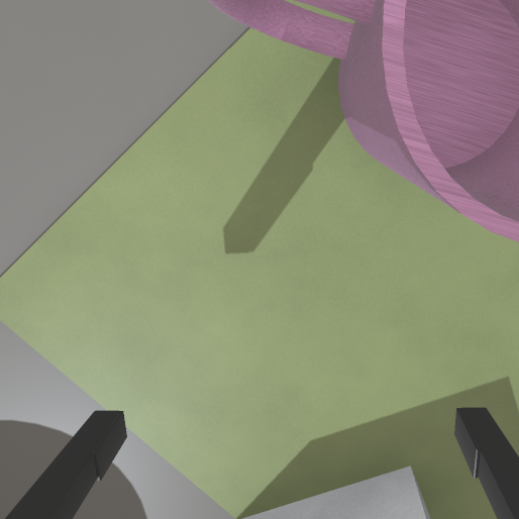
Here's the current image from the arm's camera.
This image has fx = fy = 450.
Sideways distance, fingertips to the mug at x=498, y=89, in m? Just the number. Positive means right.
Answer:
+0.069
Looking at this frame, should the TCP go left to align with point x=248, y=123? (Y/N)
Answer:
Y.
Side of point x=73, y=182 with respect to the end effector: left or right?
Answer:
left
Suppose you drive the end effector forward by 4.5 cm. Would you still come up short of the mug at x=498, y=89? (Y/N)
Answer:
N.
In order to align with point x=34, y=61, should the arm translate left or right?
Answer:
left
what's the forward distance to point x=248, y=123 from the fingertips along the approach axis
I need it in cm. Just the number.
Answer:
3.5
